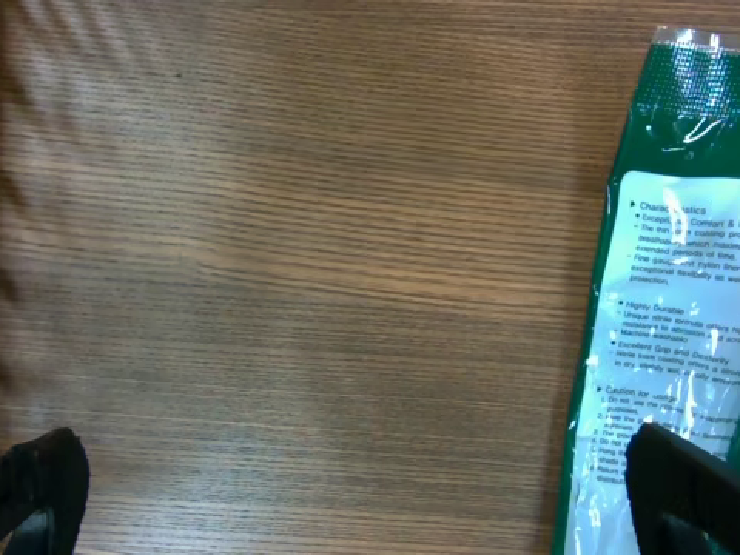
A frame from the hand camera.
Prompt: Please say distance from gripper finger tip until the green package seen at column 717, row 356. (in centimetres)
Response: approx 15.2 centimeters

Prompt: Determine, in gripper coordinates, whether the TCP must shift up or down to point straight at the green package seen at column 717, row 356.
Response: down

